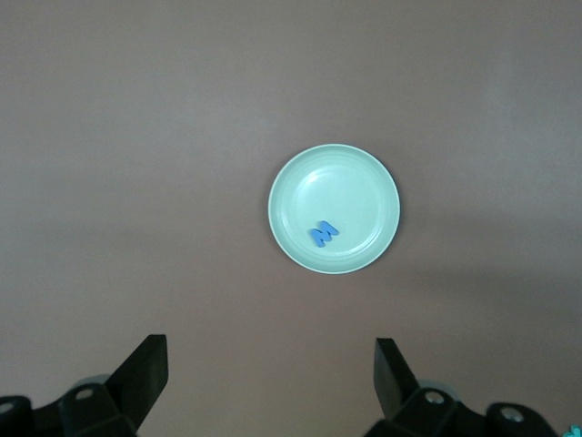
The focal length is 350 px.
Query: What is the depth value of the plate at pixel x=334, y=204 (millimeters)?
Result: 557 mm, roughly.
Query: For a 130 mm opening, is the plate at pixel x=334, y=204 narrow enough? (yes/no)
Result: No.
